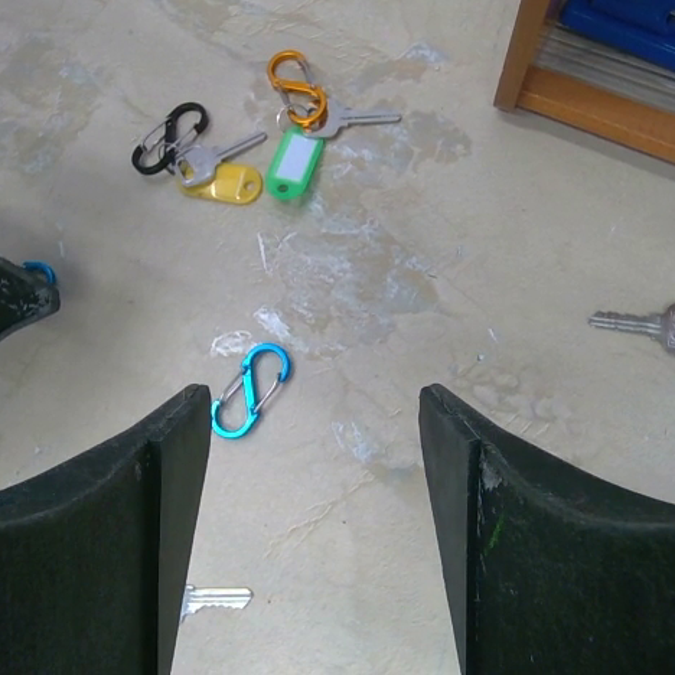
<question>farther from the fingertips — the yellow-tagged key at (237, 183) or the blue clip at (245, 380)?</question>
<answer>yellow-tagged key</answer>
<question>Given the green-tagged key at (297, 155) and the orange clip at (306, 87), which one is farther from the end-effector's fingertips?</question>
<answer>orange clip</answer>
